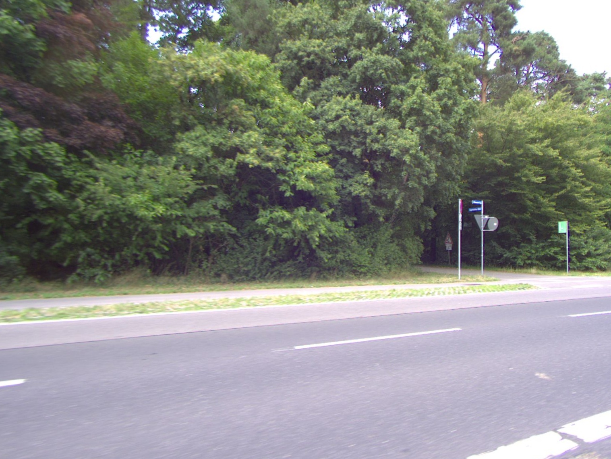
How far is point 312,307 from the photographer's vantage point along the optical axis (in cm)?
785

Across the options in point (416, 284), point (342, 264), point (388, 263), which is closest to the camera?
point (416, 284)

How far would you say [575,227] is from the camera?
23279 millimetres

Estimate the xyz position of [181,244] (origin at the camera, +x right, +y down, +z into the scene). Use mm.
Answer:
(-4539, 541, 14793)

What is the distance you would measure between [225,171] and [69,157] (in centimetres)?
432

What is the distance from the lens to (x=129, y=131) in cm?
1342

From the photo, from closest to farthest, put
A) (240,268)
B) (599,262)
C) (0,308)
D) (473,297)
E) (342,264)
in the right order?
(0,308), (473,297), (240,268), (342,264), (599,262)

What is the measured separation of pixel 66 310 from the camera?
748cm

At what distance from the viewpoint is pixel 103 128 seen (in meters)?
11.5

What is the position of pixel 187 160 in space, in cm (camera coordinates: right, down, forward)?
(-395, -221, 1357)

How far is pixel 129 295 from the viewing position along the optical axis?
10.3 meters

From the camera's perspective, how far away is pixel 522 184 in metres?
22.8

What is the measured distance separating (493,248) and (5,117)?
84.5 feet

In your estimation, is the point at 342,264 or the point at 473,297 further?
the point at 342,264

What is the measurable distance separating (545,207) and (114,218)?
2241 centimetres

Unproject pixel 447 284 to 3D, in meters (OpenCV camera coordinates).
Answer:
(4.70, 1.74, 12.94)

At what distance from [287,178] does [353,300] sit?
6636 mm

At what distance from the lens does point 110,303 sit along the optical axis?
816 cm

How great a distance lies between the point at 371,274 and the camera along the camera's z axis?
1652 cm

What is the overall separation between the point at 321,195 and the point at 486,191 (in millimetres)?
14155

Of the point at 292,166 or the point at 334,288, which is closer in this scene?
the point at 334,288

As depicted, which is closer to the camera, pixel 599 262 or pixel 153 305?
pixel 153 305

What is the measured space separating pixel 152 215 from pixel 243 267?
367cm
